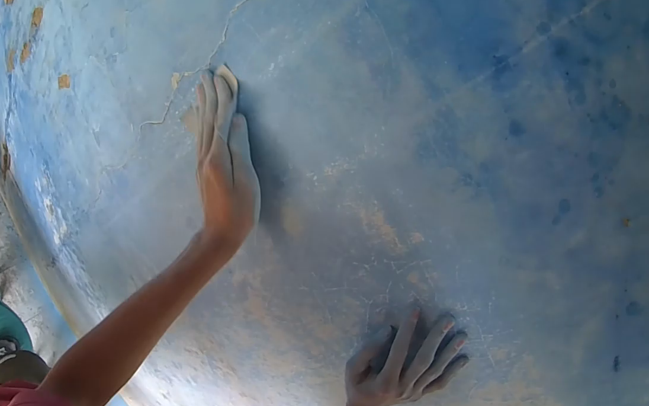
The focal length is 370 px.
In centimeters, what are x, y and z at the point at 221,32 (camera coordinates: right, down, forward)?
(-9.9, -17.5, 33.1)

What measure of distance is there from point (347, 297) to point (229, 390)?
0.47m

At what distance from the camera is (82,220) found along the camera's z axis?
0.73 metres

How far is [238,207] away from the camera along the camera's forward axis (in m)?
0.35

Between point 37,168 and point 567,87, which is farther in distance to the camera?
point 37,168

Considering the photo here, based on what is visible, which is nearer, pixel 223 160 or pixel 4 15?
pixel 223 160

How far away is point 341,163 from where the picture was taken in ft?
1.09

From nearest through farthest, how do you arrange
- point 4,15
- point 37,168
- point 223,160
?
point 223,160 → point 4,15 → point 37,168

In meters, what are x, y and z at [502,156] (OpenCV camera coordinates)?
(0.140, -0.032, 0.256)

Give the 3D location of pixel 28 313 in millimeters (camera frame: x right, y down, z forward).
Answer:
(-1510, 635, 1386)

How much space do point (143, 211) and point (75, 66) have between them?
29.3cm

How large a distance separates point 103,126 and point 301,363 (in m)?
0.50

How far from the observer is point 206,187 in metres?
0.35

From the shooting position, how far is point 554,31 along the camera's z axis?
19.7 cm

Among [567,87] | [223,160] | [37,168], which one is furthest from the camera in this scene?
[37,168]

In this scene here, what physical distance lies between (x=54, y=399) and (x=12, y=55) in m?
0.93

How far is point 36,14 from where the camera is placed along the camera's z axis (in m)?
0.51

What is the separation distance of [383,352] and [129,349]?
267 millimetres

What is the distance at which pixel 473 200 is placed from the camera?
28.3 cm

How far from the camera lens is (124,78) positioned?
438 millimetres

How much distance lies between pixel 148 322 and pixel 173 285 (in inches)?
1.88

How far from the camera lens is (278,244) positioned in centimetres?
41.9

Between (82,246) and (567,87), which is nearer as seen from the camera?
(567,87)
